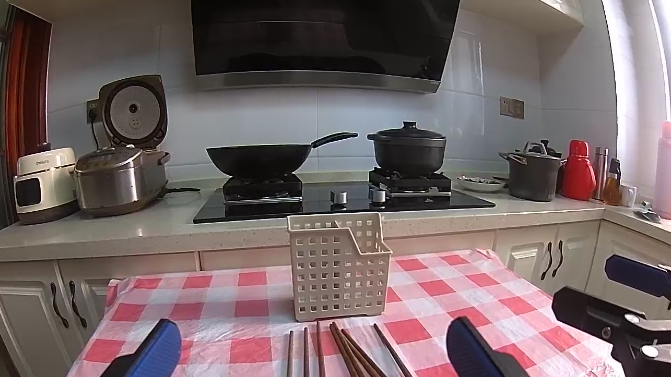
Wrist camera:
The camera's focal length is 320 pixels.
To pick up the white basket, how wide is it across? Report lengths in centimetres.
I'd estimate 14.0cm.
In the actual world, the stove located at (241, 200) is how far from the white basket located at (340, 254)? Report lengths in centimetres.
The distance is about 46.3cm.
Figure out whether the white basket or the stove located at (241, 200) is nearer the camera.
It's the white basket.
